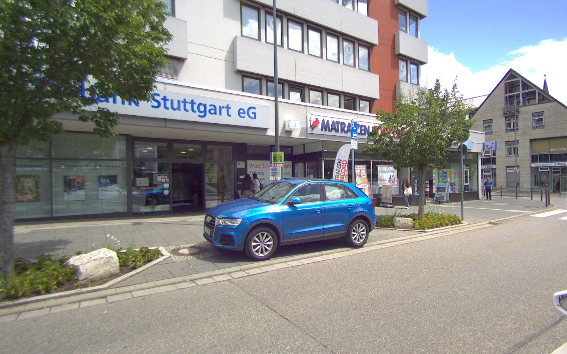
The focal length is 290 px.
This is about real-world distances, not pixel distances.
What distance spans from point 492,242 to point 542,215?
7807mm

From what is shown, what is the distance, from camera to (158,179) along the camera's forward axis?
485 inches

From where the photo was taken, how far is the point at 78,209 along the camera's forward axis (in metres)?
10.3

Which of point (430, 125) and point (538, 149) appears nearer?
point (430, 125)

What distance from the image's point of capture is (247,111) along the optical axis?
37.1ft

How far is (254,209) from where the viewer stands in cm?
577

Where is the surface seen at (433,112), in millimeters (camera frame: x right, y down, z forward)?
(4792, -2083, 9428)

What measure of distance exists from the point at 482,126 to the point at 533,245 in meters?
44.7

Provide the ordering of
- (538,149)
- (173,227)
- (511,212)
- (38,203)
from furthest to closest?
1. (538,149)
2. (511,212)
3. (38,203)
4. (173,227)

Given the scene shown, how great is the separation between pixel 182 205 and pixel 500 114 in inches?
1805

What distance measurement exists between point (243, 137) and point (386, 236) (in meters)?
7.82

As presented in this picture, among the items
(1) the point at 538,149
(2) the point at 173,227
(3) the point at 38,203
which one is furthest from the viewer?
(1) the point at 538,149

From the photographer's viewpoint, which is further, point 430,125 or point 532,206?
point 532,206

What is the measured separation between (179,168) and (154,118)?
11515mm

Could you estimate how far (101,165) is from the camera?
10760 mm

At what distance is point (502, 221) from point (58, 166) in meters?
16.0

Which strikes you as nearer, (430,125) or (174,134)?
(430,125)

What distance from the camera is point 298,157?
50.1 feet

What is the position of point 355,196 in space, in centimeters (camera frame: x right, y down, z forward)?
(169, 41, 707)

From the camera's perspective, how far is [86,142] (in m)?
10.6

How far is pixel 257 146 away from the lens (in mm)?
16411

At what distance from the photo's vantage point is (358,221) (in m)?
7.17

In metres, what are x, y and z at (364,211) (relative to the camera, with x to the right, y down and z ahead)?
(1.94, 0.76, 7.16)
